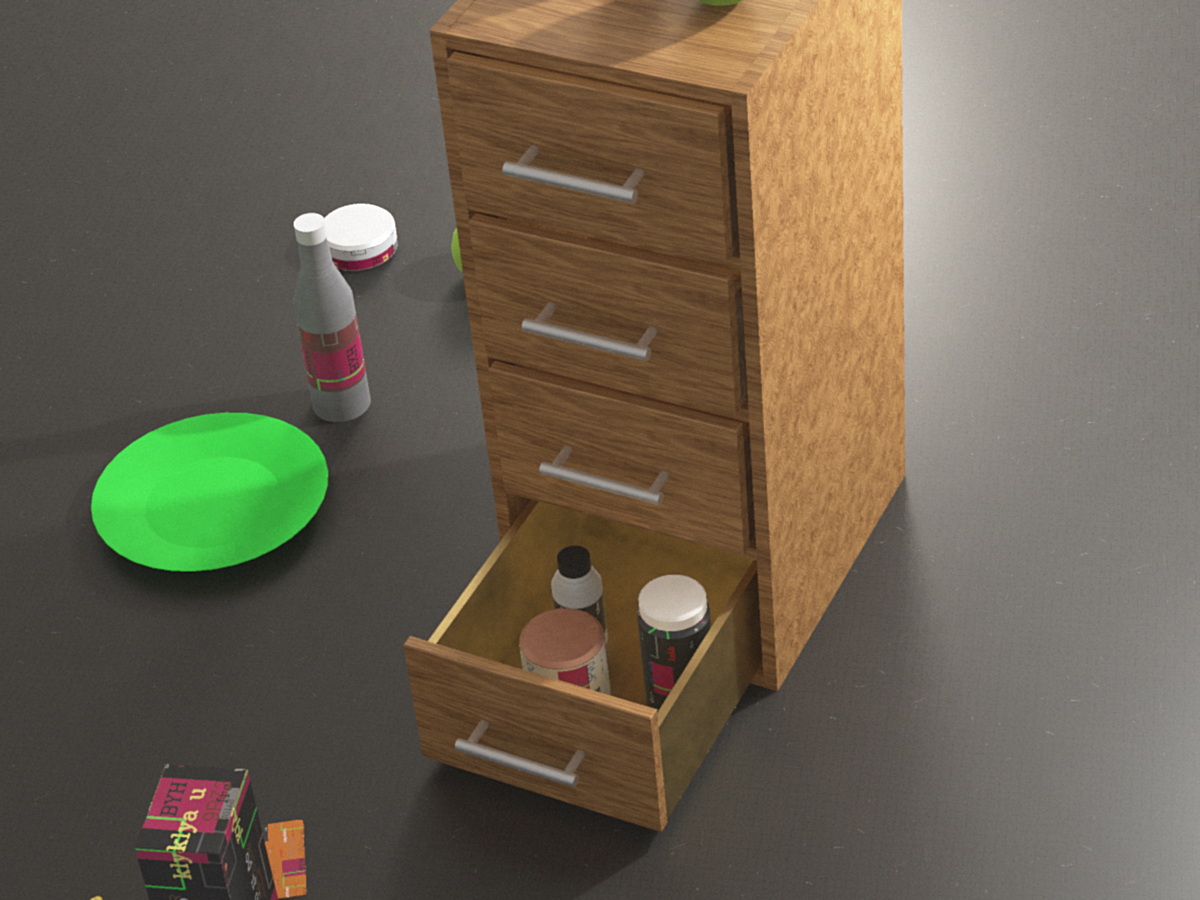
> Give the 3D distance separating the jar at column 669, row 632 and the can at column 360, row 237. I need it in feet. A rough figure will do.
Somewhere around 3 ft.
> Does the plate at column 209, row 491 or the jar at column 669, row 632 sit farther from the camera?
Farther: the plate
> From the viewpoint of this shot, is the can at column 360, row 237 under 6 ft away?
no
